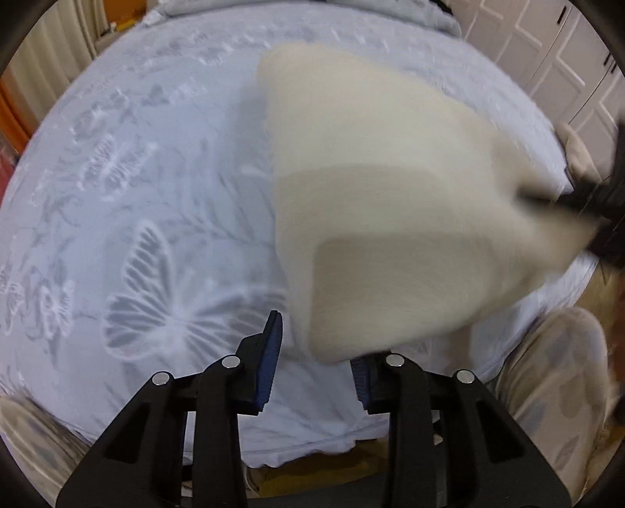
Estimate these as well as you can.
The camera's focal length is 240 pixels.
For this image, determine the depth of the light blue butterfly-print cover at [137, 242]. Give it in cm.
Approximately 15.7 centimeters.
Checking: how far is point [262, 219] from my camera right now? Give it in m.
Approximately 0.175 meters.
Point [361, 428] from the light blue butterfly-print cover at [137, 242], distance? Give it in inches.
Approximately 8.7 inches.
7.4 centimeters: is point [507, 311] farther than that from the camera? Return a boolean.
True
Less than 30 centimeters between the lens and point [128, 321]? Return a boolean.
True
